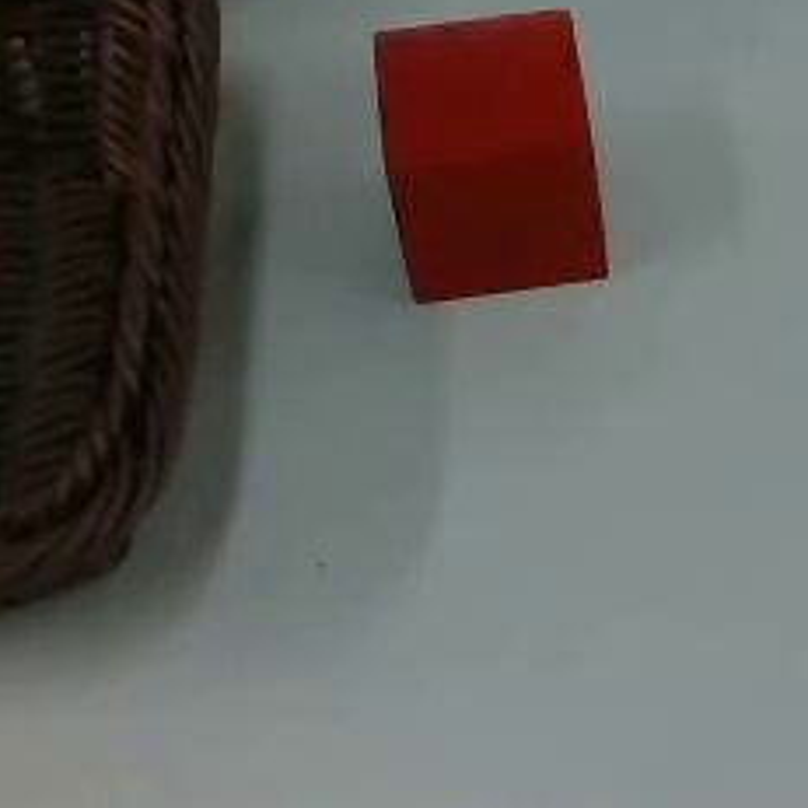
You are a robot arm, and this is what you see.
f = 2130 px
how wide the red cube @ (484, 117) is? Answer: ~4.6 centimetres
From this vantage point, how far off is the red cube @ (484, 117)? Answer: ~49.7 centimetres
